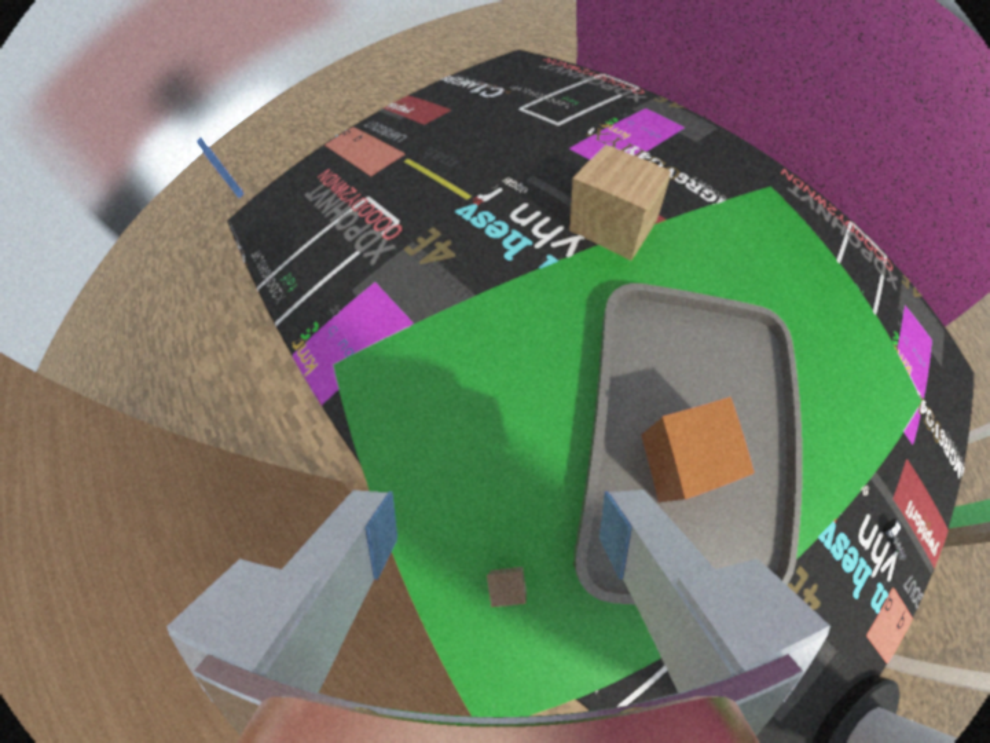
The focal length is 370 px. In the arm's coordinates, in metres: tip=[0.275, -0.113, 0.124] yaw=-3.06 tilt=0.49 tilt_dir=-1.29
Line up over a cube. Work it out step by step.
Cube: at (506, 586)
Spot straight below the gripper: (513, 516)
Gap right in the image ≈ -0.002 m
Gap up in the image ≈ -0.037 m
Image right, in the arm's axes = (cos(yaw), sin(yaw)) = (cos(-3.06), sin(-3.06)) = (-0.997, -0.082)
Image up, in the arm's axes = (-sin(yaw), cos(yaw)) = (0.082, -0.997)
Move = gap right * image right + gap up * image up = -0.002 * (-0.997, -0.082) + (-0.037) * (0.082, -0.997) = (-0.001, 0.037) m
Goal = tip + move = (0.275, -0.113) + (-0.001, 0.037) = (0.274, -0.076) m
Distance to move = sqrt((-0.001)^2 + 0.037^2) = 0.037 m
Lined up already (within 0.02 m)? 0.037 >= 0.02, so no
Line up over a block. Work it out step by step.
Block: at (696, 450)
Spot straight below the gripper: (513, 516)
Gap right in the image ≈ 0.090 m
Gap up in the image ≈ 0.025 m
Image right, in the arm's axes = (cos(yaw), sin(yaw)) = (cos(-3.06), sin(-3.06)) = (-0.997, -0.082)
Image up, in the arm's axes = (-sin(yaw), cos(yaw)) = (0.082, -0.997)
Move = gap right * image right + gap up * image up = 0.090 * (-0.997, -0.082) + 0.025 * (0.082, -0.997) = (-0.088, -0.032) m
Goal = tip + move = (0.275, -0.113) + (-0.088, -0.032) = (0.187, -0.145) m
Distance to move = sqrt((-0.088)^2 + (-0.032)^2) = 0.094 m
Lined up already (within 0.02 m)? 0.094 >= 0.02, so no
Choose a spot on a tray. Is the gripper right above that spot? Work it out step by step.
Tray: at (681, 373)
Spot straight below the gripper: (513, 516)
Gap right in the image ≈ 0.107 m
Gap up in the image ≈ 0.079 m
Image right, in the arm's axes = (cos(yaw), sin(yaw)) = (cos(-3.06), sin(-3.06)) = (-0.997, -0.082)
Image up, in the arm's axes = (-sin(yaw), cos(yaw)) = (0.082, -0.997)
Move = gap right * image right + gap up * image up = 0.107 * (-0.997, -0.082) + 0.079 * (0.082, -0.997) = (-0.100, -0.088) m
Goal = tip + move = (0.275, -0.113) + (-0.100, -0.088) = (0.175, -0.201) m
Distance to move = sqrt((-0.100)^2 + (-0.088)^2) = 0.133 m
Lined up (within 0.02 m)? 0.133 >= 0.02, so no
